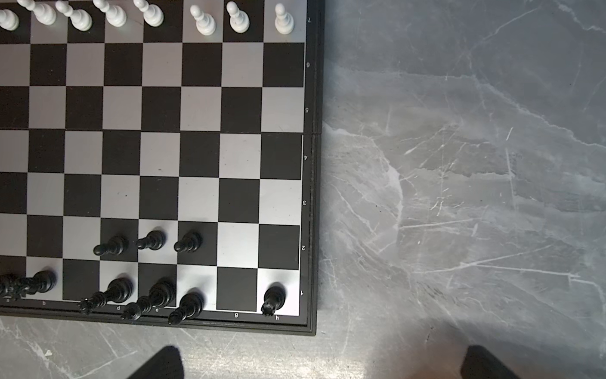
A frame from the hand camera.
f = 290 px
distance camera the board @ [162, 109] Answer: 26.2 centimetres.
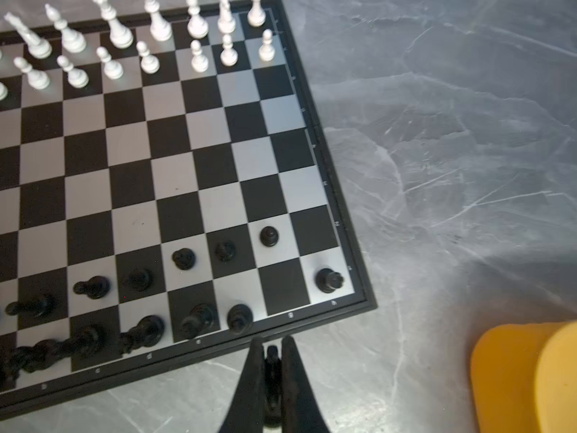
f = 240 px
distance camera the board @ [131, 179] Answer: 20.0 centimetres.
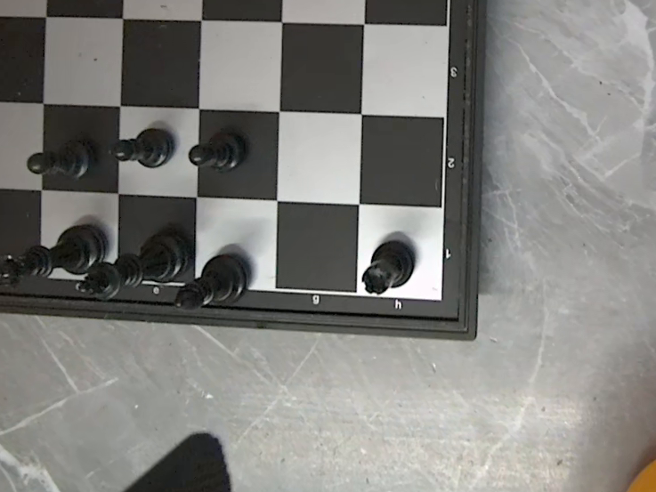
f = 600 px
distance camera the point at [409, 156] Answer: 25.1 centimetres.
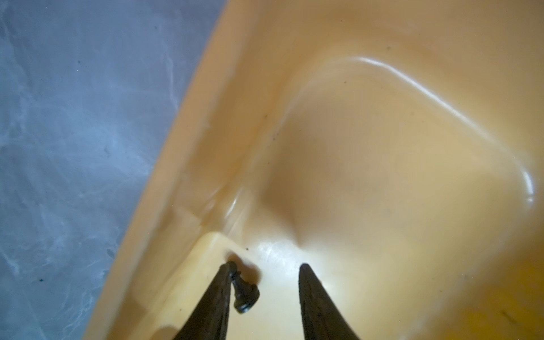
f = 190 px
distance camera the point at [419, 241] Answer: 10.6 centimetres.
